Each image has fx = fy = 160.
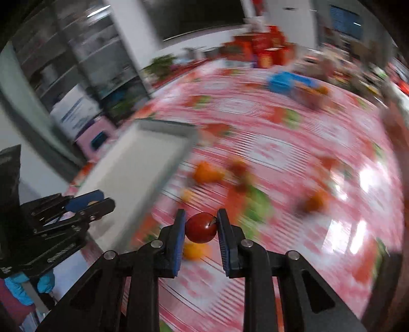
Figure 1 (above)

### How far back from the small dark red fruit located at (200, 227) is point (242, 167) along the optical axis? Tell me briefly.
12.5 centimeters more distance.

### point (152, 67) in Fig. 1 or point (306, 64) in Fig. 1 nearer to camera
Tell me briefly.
Point (306, 64) in Fig. 1 is closest.

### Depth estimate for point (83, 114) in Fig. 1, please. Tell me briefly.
Roughly 106.8 centimeters.

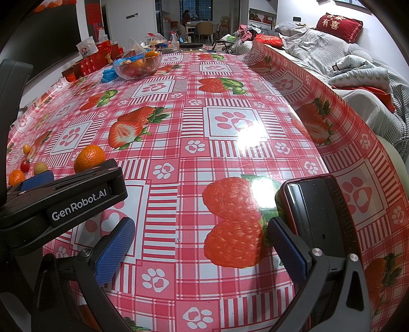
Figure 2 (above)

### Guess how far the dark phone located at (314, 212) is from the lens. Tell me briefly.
Close to 8.7 centimeters.

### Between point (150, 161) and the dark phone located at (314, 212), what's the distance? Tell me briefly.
About 13.6 centimeters.

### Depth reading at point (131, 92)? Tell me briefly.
22.3 centimeters from the camera.

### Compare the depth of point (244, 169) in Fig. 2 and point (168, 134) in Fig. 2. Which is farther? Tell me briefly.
Point (168, 134) in Fig. 2 sits farther back.

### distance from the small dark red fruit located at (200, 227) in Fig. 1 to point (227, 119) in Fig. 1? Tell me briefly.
~25.3 centimeters

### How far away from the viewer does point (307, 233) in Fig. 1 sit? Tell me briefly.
14.8 centimeters from the camera.

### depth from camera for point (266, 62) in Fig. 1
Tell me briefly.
It's about 162.7 centimeters away.

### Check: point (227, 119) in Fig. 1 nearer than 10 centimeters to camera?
No.

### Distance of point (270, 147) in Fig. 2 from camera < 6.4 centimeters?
No.

